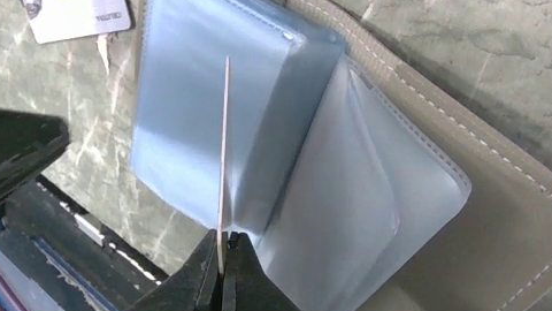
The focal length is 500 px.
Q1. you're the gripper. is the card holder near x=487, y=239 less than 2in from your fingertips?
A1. No

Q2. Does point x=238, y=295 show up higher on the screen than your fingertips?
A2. No

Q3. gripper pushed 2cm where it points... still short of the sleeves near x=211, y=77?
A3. Yes

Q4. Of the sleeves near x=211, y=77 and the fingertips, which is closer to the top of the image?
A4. The sleeves near x=211, y=77

